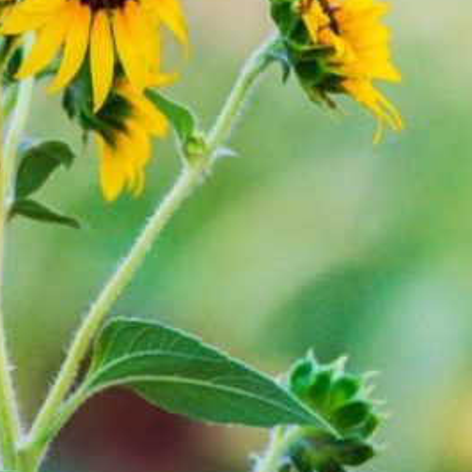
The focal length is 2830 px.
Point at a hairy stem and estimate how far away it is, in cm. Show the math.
Location: (139, 251)
Edge pixels: (32, 464), (270, 38)
Span in the image = √((270 - 32)² + (464 - 38)²) = 488 px
Real span ≈ 15.1 cm
Distance from the camera = focal length × real span / span in the image = 2830 × 15.1 / 488 = 87.6 cm
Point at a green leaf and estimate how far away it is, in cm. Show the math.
Location: (188, 377)
Edge pixels: (94, 345), (327, 424)
Span in the image = √((327 - 94)² + (424 - 345)²) = 246 px
Real span ≈ 7.5 cm
Distance from the camera = focal length × real span / span in the image = 2830 × 7.5 / 246 = 86.3 cm
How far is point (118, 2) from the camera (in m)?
0.841
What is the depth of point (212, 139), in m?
0.886
